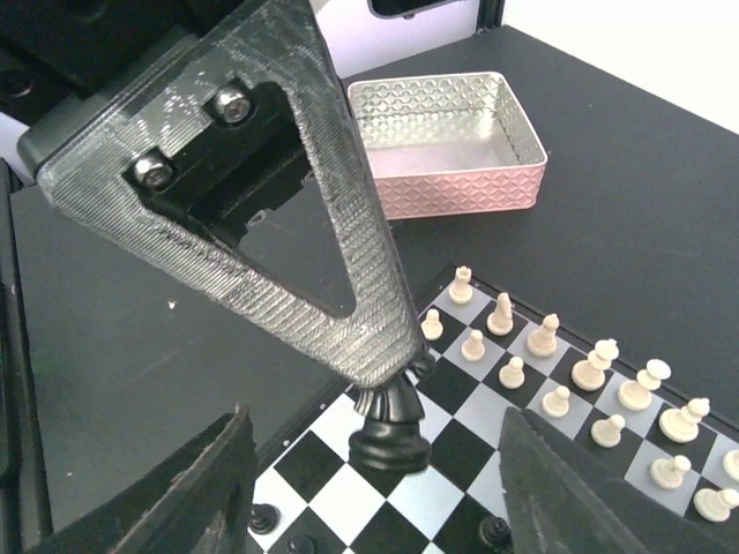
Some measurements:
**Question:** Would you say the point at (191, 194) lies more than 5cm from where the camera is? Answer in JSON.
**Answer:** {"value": true}

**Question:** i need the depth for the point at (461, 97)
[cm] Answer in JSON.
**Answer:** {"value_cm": 51.6}

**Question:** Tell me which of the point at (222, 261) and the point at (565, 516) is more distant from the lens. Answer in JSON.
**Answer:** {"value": "point at (222, 261)"}

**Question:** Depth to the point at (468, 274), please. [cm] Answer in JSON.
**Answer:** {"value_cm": 32.4}

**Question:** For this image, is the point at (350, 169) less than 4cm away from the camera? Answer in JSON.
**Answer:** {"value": false}

